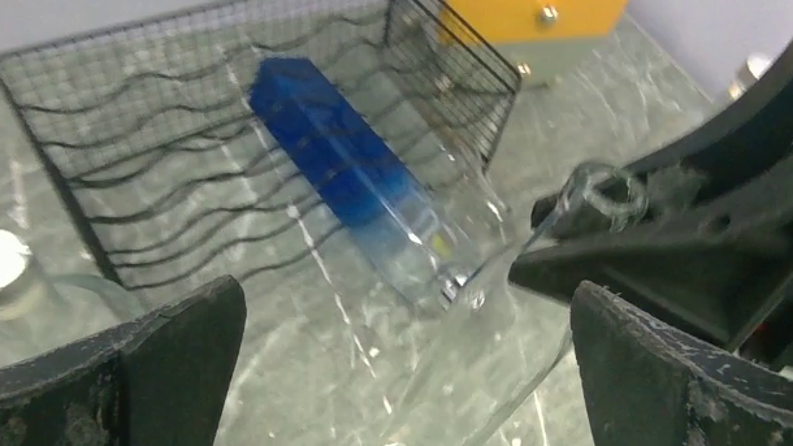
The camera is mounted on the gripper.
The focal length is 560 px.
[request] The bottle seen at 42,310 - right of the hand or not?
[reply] No
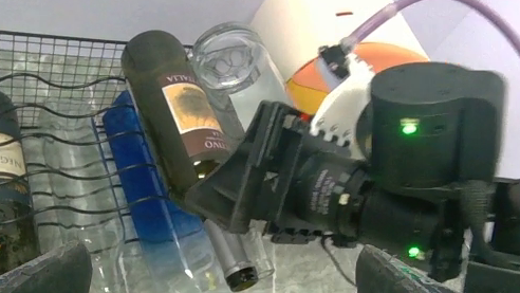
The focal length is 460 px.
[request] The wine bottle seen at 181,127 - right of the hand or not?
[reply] No
